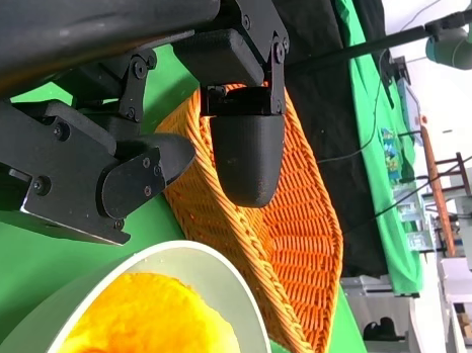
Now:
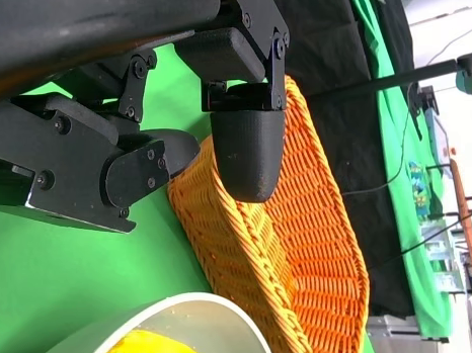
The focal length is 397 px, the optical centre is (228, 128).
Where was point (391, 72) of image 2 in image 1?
[362, 40]
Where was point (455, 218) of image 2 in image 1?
[425, 181]
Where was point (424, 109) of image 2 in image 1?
[396, 79]
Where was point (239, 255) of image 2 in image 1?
[216, 212]
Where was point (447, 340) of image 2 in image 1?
[418, 295]
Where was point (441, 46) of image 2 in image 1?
[411, 15]
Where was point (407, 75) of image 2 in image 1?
[378, 42]
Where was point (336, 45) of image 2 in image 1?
[309, 14]
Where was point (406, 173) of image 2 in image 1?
[379, 139]
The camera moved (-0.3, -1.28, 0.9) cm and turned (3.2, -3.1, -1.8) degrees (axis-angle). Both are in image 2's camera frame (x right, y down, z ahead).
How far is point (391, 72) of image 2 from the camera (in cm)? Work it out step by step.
Match in image 1: (362, 40)
Lens distortion: small
Without the rotation = (362, 40) rotated by (-3.2, 3.1, 1.8) degrees = (387, 66)
Disparity in y = 66 − 72 = -6 px, too small to triangulate
Depth by eye ≈ 91.3 cm
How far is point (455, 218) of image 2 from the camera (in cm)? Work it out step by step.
Match in image 1: (425, 181)
Lens distortion: small
Without the rotation = (425, 181) rotated by (-3.2, 3.1, 1.8) degrees = (452, 212)
Disparity in y = 212 − 218 = -6 px, too small to triangulate
Depth by eye ≈ 98.4 cm
